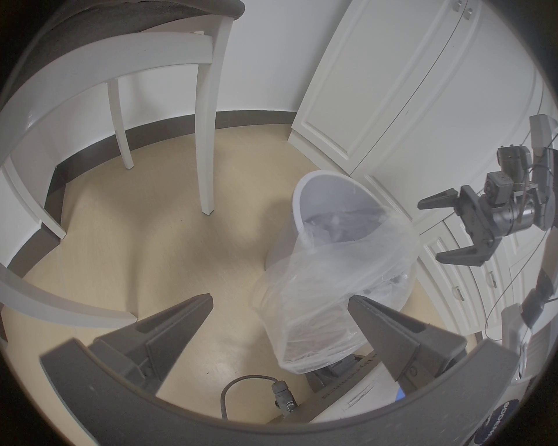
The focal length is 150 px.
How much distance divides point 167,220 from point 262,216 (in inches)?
10.78

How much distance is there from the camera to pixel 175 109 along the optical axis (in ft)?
1.44

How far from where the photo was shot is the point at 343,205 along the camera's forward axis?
0.31 metres

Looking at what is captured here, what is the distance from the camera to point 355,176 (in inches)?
23.74

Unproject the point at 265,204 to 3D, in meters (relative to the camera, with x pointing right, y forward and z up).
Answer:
(-0.041, 0.489, 0.059)

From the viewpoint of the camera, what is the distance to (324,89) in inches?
19.63

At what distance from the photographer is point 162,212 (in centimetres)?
35.4

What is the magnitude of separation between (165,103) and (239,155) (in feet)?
1.24

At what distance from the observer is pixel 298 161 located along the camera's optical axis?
2.313ft

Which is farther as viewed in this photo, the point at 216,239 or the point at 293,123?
the point at 293,123

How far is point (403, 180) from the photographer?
46.3 centimetres

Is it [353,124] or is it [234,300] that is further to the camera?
[353,124]

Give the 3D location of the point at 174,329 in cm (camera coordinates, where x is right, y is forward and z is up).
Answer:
(-4.9, 5.3, -5.1)

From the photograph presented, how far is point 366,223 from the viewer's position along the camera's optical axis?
0.887 feet

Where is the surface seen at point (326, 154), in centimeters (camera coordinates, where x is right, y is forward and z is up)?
(22.6, 65.4, 32.6)

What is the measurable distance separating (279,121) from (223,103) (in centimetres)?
43.5

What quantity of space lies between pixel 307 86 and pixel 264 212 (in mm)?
922

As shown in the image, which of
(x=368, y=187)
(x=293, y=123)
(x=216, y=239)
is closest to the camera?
(x=216, y=239)

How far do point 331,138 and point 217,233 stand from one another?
61.1 cm

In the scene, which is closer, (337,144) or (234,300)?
(234,300)

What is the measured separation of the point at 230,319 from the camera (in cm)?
28.5

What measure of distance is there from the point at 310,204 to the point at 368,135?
455 mm

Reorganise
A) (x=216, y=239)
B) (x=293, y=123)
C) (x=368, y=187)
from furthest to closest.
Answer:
(x=293, y=123) → (x=368, y=187) → (x=216, y=239)
